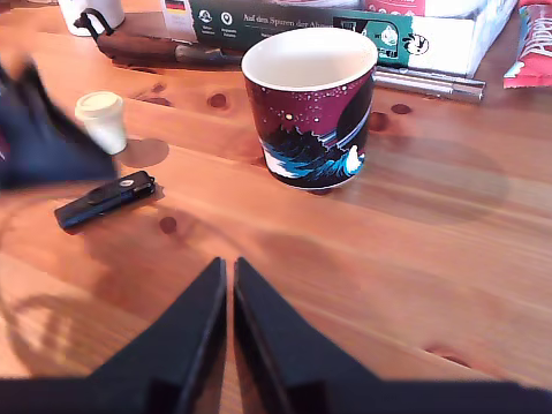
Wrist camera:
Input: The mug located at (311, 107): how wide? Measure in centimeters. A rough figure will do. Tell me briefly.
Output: The mug located at (311, 107) has a width of 8cm.
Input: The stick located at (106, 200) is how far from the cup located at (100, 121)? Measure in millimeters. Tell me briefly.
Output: The 3D distance between the cup located at (100, 121) and the stick located at (106, 200) comes to 71mm.
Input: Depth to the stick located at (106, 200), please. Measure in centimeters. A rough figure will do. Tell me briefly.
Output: The stick located at (106, 200) sits 36cm from the camera.
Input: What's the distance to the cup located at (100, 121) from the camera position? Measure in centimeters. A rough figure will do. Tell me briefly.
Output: The camera is separated from the cup located at (100, 121) by 40cm.
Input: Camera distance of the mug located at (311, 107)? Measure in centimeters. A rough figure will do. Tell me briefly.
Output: Relative to the camera, the mug located at (311, 107) sits at a depth of 31cm.
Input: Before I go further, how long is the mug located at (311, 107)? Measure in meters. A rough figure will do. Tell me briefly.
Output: The longest measurement of the mug located at (311, 107) is around 0.11m.
